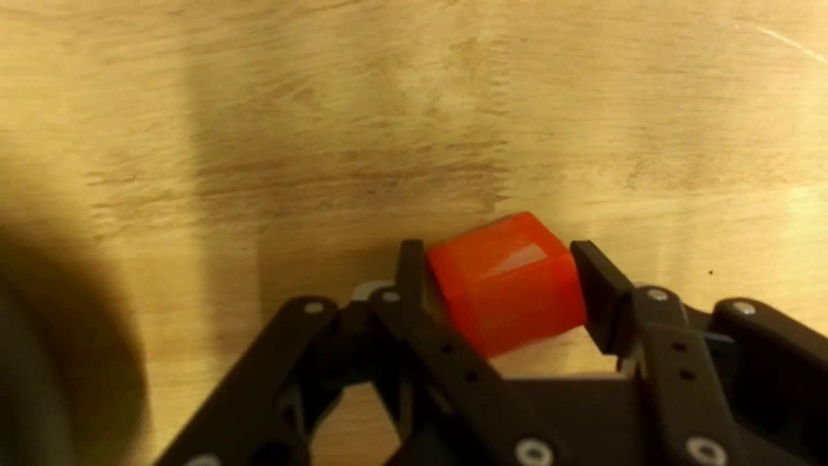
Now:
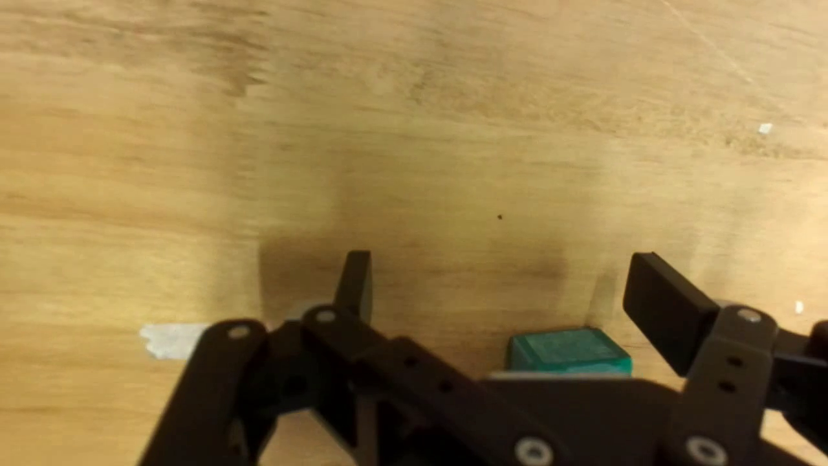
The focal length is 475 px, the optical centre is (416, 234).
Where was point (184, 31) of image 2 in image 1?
[444, 169]
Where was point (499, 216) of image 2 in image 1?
[710, 272]
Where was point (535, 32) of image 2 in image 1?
[724, 111]
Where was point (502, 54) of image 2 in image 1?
[699, 135]
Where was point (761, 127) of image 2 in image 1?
out of view
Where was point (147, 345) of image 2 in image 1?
hidden
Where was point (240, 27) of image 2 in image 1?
[487, 157]
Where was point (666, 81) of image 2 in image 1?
out of view
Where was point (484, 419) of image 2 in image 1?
on the gripper
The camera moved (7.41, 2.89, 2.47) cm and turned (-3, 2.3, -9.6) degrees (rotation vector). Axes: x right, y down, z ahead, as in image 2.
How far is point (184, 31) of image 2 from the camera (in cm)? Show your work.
In image 1: (444, 169)
Lens distortion: small
With the camera's turn undone = (444, 169) rotated by (3, -2.3, 9.6) degrees = (438, 148)
Parallax in x = 438 − 184 = 254 px
Pixels from centre = 438 − 416 = 22 px
Depth = (focal length × move right − pixels from centre × move ahead) / parallax = (475 × 7.41 − 22 × 2.47) / 254 = (3519.75 − 54.34) / 254 = 3465.41 / 254 = 13.6 cm
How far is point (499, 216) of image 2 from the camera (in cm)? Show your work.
In image 1: (710, 272)
Lens distortion: small
With the camera's turn undone = (710, 272) rotated by (3, -2.3, 9.6) degrees = (675, 292)
Parallax in x = 675 − 499 = 176 px
Pixels from centre = 675 − 416 = 259 px
Depth = (focal length × move right − pixels from centre × move ahead) / parallax = (475 × 7.41 − 259 × 2.47) / 176 = (3519.75 − 639.73) / 176 = 2880.02 / 176 = 16.4 cm
